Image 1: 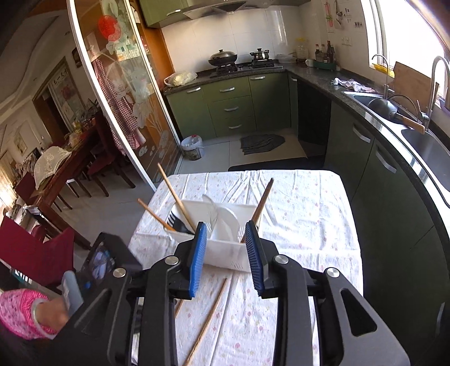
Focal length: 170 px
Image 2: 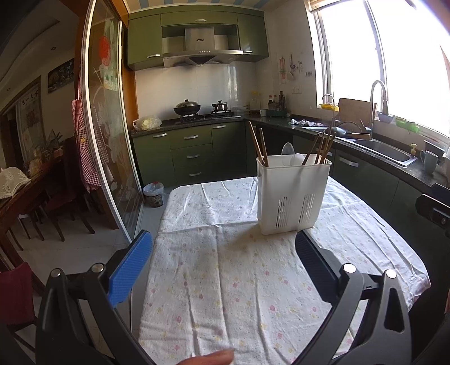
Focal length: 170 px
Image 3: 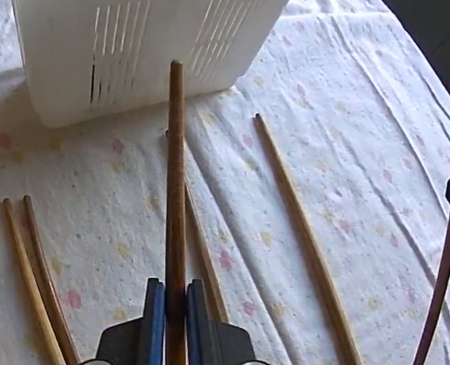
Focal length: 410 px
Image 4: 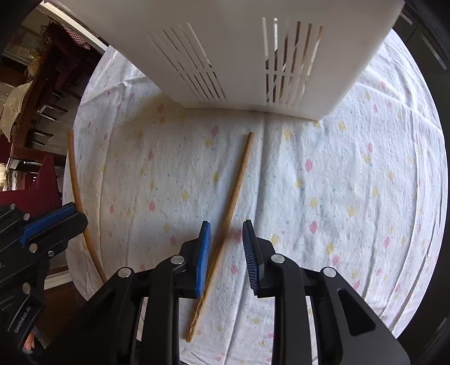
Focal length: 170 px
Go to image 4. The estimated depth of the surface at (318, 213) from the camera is 12 centimetres.
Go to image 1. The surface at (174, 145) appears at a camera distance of 186 centimetres.
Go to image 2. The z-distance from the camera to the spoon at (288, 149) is 33 centimetres.
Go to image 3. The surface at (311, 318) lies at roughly 23 centimetres from the camera.
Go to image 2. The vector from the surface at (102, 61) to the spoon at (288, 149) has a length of 145 centimetres.
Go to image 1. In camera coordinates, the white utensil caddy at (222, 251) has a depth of 24 centimetres.
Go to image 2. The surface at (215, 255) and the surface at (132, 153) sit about 177 centimetres from each other.
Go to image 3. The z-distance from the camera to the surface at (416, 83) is 36 centimetres.
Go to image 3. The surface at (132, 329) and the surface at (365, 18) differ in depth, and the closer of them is the surface at (132, 329).
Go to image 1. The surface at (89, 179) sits 239 centimetres from the camera.
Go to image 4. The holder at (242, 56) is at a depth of 7 centimetres.
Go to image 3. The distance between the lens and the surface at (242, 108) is 27 centimetres.
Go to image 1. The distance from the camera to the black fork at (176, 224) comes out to 27 centimetres.
